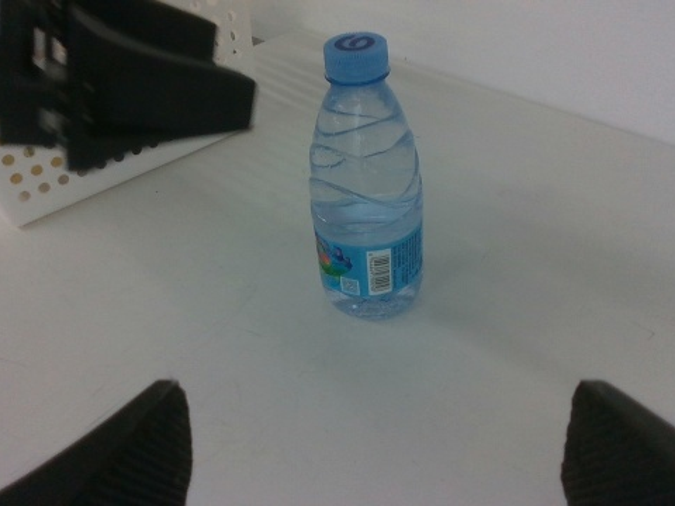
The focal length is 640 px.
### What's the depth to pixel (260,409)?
Roughly 355 millimeters from the viewpoint.

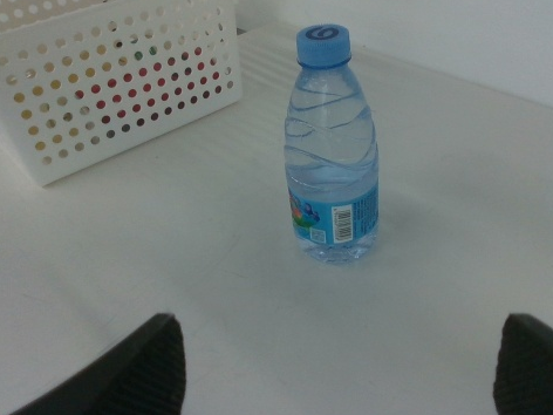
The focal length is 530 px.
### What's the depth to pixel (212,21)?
Roughly 538 millimeters from the viewpoint.

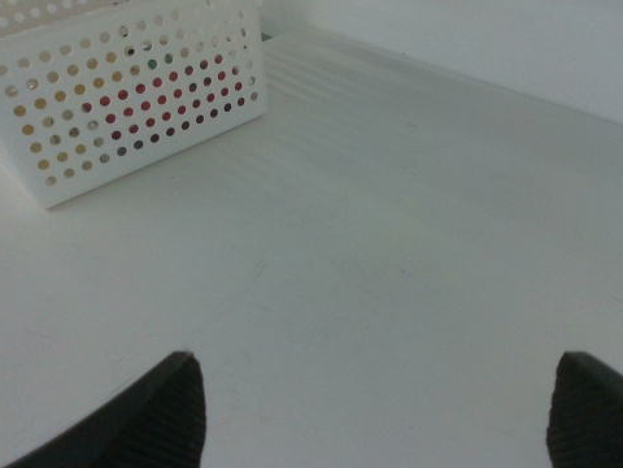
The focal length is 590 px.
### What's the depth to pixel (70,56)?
Roughly 457 millimeters from the viewpoint.

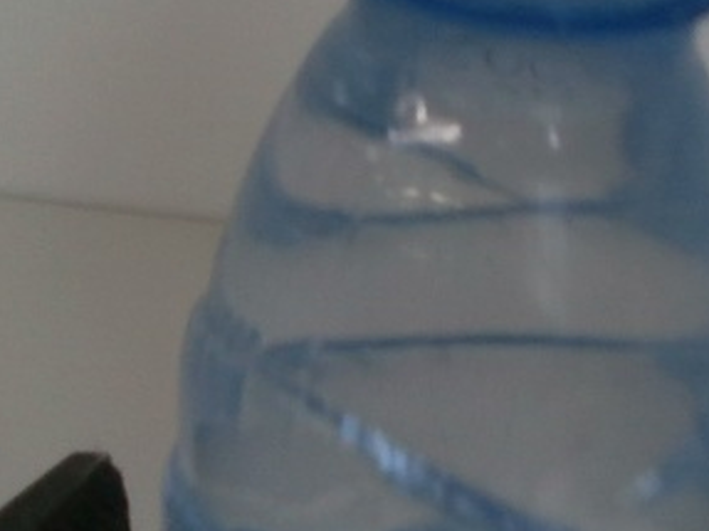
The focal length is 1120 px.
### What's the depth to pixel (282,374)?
Roughly 267 millimeters from the viewpoint.

